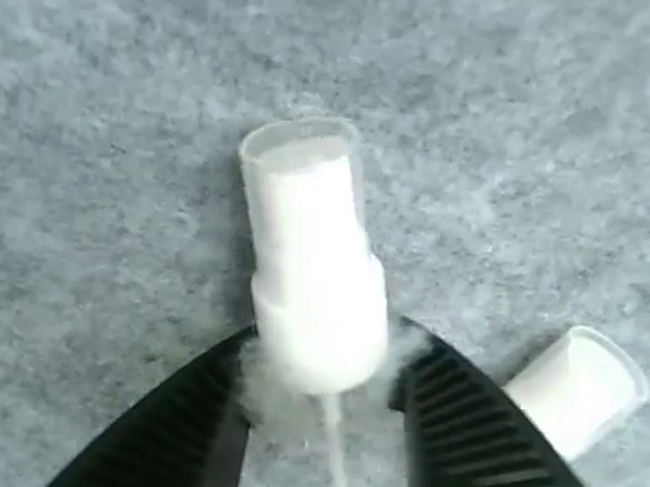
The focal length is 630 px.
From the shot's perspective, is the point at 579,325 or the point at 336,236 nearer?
the point at 336,236

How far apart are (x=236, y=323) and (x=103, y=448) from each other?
38 mm

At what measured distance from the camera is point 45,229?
0.365 ft

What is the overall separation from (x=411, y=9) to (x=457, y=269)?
0.049 m

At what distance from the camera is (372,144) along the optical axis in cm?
10.1

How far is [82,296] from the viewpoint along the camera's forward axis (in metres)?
0.121

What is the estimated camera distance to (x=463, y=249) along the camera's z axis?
0.114m

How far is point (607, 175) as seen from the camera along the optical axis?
105 millimetres

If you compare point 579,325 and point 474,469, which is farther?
point 579,325

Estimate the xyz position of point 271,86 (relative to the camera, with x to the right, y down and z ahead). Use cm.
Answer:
(-0.8, -2.4, 9.5)

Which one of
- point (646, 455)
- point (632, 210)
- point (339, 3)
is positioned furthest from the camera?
point (646, 455)

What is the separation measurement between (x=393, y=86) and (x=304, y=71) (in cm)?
1.4

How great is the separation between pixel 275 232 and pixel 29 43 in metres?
0.046

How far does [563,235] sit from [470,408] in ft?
0.114

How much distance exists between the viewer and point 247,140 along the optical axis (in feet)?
0.318

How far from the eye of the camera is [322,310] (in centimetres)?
10.2

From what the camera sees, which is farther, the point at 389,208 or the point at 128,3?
the point at 389,208

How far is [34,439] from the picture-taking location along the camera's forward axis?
147mm

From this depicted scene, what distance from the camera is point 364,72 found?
94 mm

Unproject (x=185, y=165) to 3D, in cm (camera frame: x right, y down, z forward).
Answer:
(-2.3, -1.3, 10.3)

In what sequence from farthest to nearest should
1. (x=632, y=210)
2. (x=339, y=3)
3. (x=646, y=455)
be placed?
1. (x=646, y=455)
2. (x=632, y=210)
3. (x=339, y=3)

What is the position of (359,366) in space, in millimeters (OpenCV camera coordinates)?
(6, 22, 110)

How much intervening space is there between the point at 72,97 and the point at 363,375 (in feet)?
0.219
